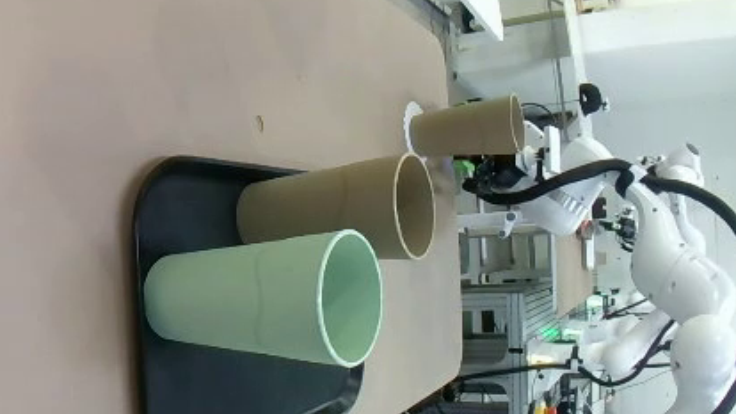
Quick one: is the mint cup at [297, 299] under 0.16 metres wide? Yes.
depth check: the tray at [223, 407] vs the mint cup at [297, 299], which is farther The tray sits farther back.
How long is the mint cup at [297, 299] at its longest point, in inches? I'd guess 6.7 inches.
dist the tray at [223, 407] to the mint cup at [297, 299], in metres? Roughly 0.203 metres.
